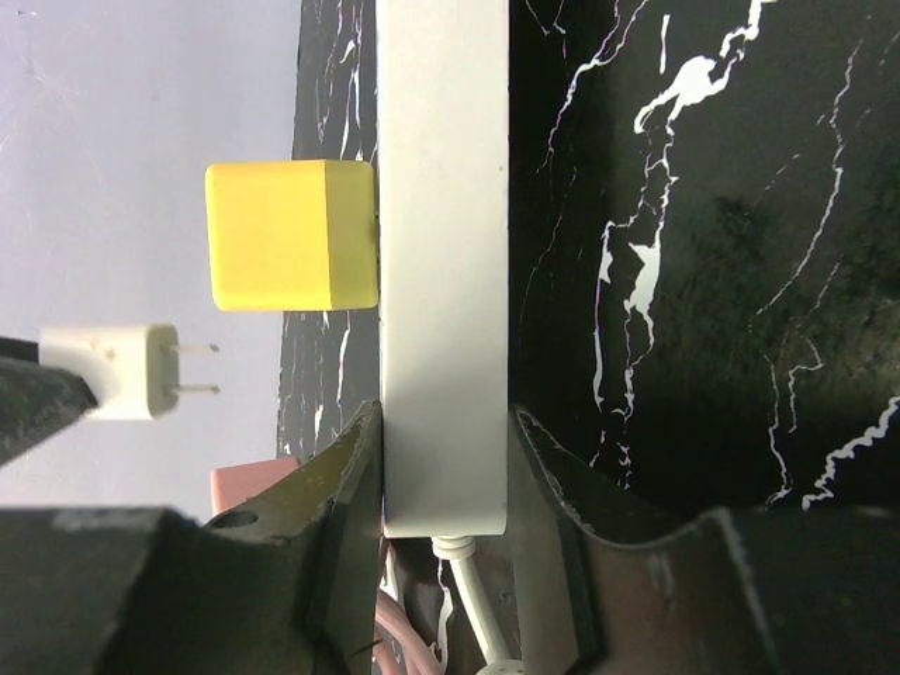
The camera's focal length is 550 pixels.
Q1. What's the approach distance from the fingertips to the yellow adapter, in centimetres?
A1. 3.6 centimetres

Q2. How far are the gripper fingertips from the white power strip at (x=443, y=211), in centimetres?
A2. 5.4 centimetres

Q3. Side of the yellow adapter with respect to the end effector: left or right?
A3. left

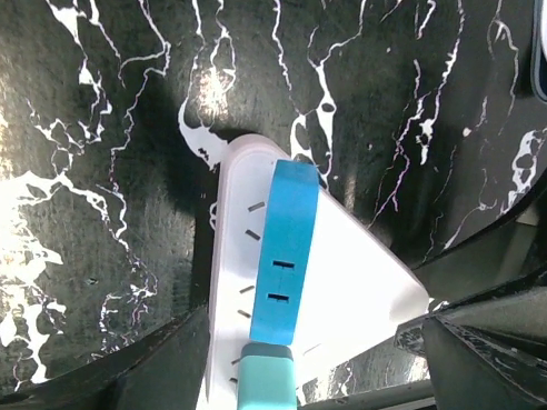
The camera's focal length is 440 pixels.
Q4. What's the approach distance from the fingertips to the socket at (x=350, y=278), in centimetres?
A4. 5.3 centimetres

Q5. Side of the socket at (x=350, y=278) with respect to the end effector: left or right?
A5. right

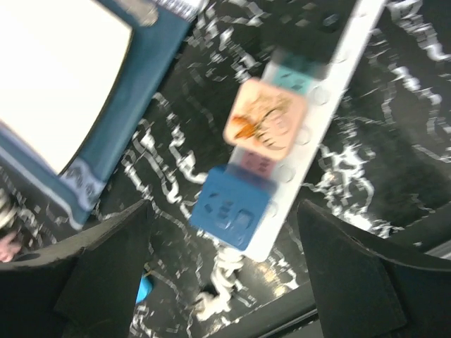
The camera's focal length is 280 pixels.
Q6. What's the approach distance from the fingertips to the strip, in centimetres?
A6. 13.1 centimetres

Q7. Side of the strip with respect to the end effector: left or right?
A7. right

